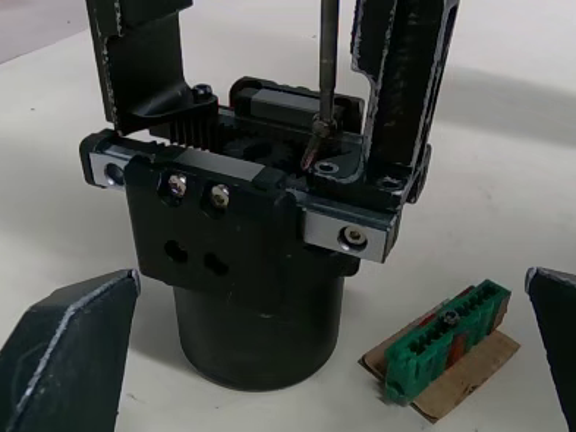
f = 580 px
<question>Compute the depth of the point at <447, 8> in camera coordinates. In centimeters, please. Tell me briefly.</question>
<answer>The distance between the lens and the point at <447, 8> is 9.3 cm.</answer>
<question>Compute the depth of the point at <98, 331> in camera coordinates. In centimeters, please. Tell me briefly.</question>
<answer>The distance between the lens and the point at <98, 331> is 8.4 cm.</answer>
<question>Compute the depth of the point at <69, 387> in camera coordinates. In centimeters, please. Tell me briefly.</question>
<answer>The distance between the lens and the point at <69, 387> is 7.1 cm.</answer>
<question>Compute the depth of the point at <8, 13> in camera coordinates. In centimeters, please. Tell me briefly.</question>
<answer>The distance between the lens and the point at <8, 13> is 43.4 cm.</answer>
<question>Compute the depth of the point at <222, 183> in camera coordinates. In centimeters, please. Tell me briefly.</question>
<answer>The distance between the lens and the point at <222, 183> is 11.6 cm.</answer>
<question>Compute the depth of the point at <541, 157> in camera coordinates. In centimeters, please. Tell me briefly.</question>
<answer>The distance between the lens and the point at <541, 157> is 27.4 cm.</answer>
<question>What's the range from the camera to the point at <383, 5> in centimeters? Tell me briefly.</question>
<answer>Seen from the camera, the point at <383, 5> lies at a depth of 9.3 cm.</answer>
